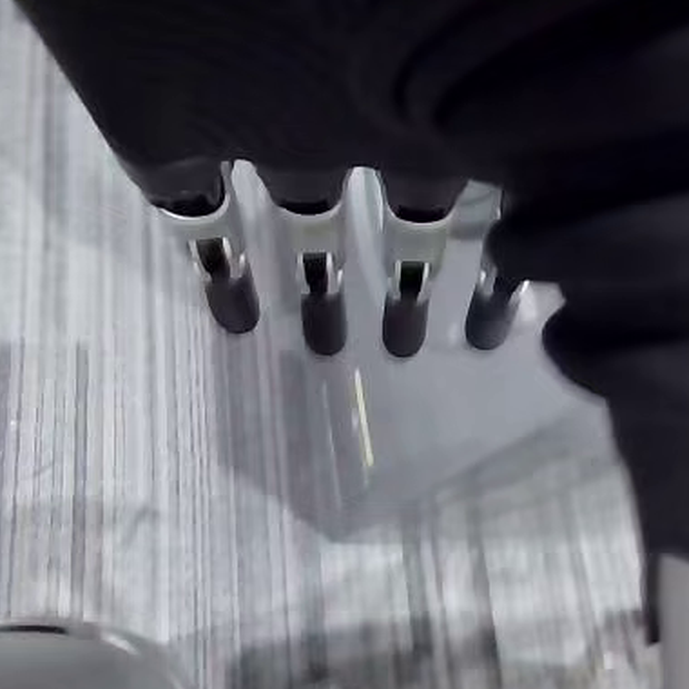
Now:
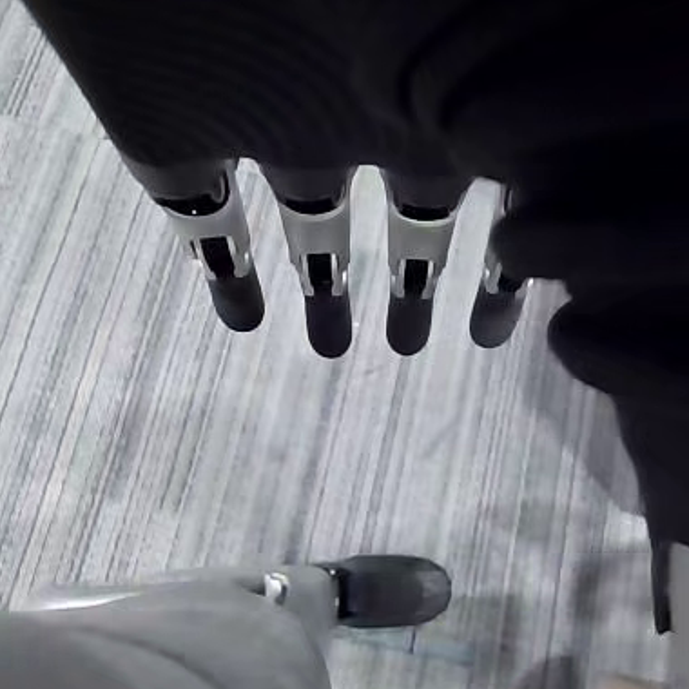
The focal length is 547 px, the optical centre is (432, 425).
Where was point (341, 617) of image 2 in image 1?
out of view
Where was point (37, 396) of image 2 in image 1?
out of view
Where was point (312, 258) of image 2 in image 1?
on the gripper
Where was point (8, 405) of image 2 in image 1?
out of view
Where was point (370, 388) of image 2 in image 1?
[38, 496]
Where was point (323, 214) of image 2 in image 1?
on the gripper
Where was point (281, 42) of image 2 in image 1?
on the gripper
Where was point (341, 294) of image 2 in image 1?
on the gripper
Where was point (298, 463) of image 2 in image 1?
out of view
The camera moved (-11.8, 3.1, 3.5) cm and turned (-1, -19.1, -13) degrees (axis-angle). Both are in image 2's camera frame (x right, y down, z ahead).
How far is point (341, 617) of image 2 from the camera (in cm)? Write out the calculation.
Same point in image 1: out of view, so can't triangulate
Depth by eye ≈ 51.0 cm
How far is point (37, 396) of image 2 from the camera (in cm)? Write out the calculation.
Same point in image 1: out of view, so can't triangulate
Depth by eye ≈ 53.8 cm
